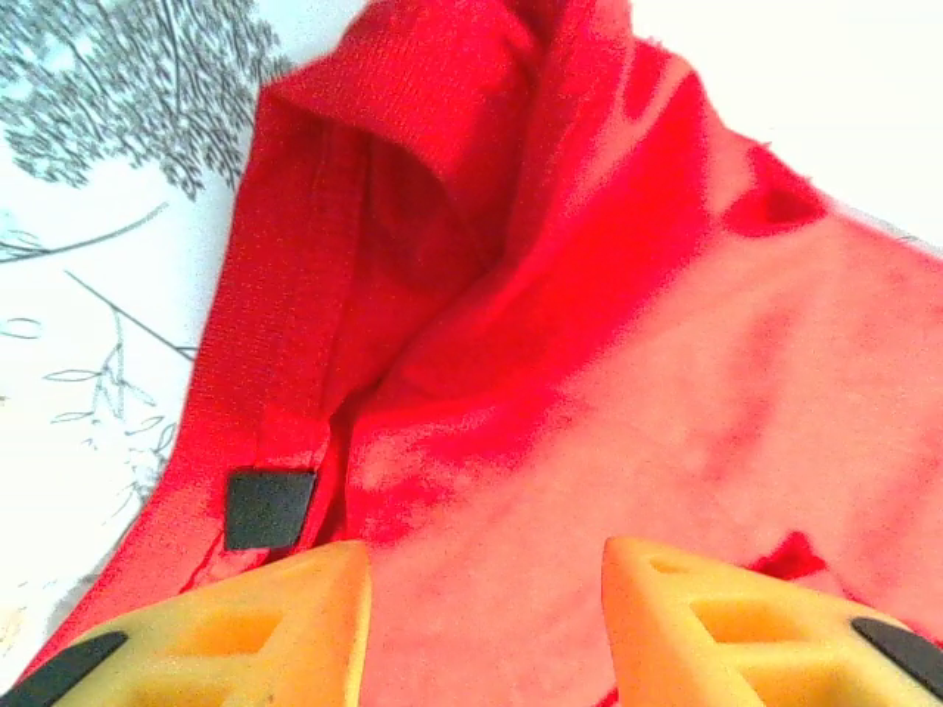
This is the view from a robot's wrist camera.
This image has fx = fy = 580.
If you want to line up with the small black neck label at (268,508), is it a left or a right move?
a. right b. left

b

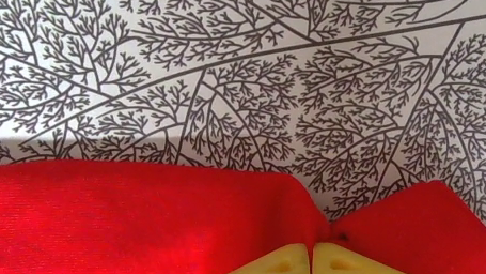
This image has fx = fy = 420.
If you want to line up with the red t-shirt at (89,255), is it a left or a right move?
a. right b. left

b

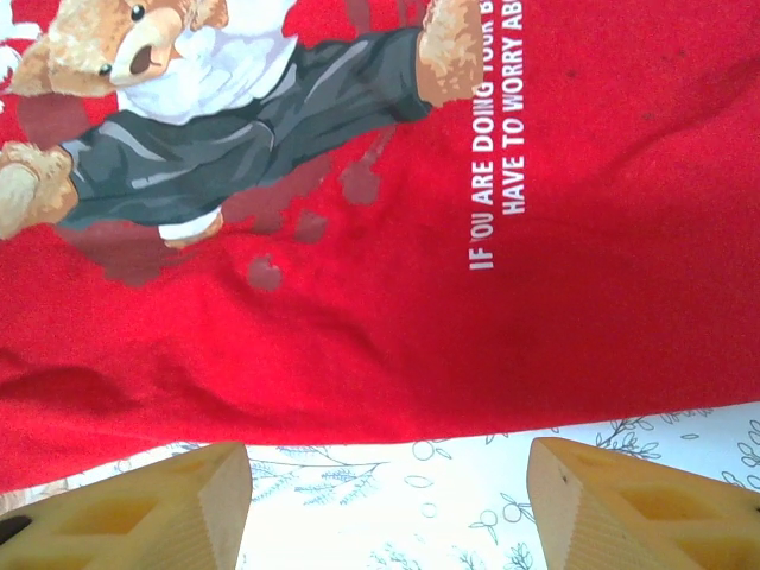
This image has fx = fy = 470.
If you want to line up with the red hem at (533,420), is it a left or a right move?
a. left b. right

b

